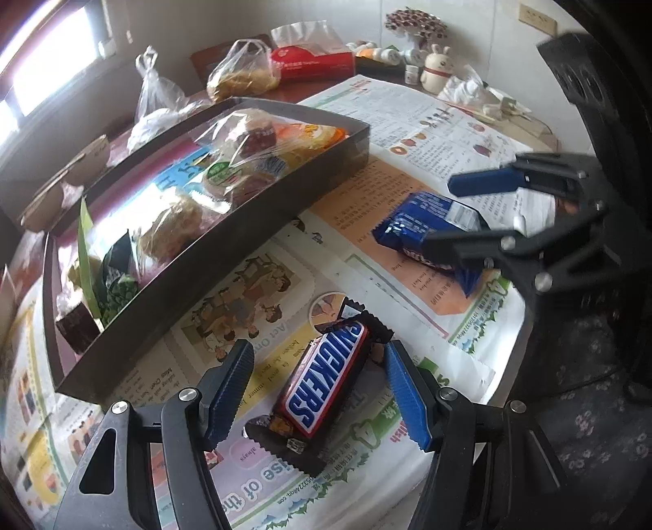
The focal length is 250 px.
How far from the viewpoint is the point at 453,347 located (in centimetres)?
12.2

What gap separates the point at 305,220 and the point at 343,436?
0.141 m

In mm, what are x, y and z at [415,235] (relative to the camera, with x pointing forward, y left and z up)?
(138, -55, 26)

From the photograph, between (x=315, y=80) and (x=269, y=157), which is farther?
(x=315, y=80)

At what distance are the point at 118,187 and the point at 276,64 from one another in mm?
376

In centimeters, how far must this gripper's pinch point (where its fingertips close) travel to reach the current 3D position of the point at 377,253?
7.0

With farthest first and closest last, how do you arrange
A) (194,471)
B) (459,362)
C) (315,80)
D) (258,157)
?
(315,80) > (258,157) > (459,362) > (194,471)

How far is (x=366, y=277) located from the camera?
0.493ft

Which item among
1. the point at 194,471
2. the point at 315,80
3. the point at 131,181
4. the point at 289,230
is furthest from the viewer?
the point at 315,80

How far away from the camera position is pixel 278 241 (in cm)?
16.9

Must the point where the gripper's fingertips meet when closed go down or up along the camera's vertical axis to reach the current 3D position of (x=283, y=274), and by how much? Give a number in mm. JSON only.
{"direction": "up", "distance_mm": 38}

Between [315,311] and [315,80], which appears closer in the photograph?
[315,311]

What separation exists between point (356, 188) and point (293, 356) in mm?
139

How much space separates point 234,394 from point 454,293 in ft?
0.436

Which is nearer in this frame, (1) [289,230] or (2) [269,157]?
(2) [269,157]

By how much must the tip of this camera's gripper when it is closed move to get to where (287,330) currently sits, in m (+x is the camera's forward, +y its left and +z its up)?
(0.004, 0.018, 0.007)

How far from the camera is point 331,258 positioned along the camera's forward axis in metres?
0.159

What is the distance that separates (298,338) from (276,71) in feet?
1.646

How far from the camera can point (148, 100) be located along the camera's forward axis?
31.1 centimetres

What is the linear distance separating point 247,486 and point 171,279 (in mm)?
115

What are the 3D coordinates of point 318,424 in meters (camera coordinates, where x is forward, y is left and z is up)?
(0.094, 0.001, -0.062)

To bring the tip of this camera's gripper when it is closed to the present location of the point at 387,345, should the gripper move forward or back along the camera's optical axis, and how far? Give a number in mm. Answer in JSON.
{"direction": "back", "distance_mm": 20}

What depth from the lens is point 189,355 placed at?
128 mm

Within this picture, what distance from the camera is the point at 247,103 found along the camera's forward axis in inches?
10.21

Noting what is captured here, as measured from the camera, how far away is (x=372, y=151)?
22.7 centimetres

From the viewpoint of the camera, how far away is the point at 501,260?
0.284 ft

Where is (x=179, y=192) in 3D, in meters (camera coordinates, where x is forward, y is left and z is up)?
(0.142, 0.095, 0.058)
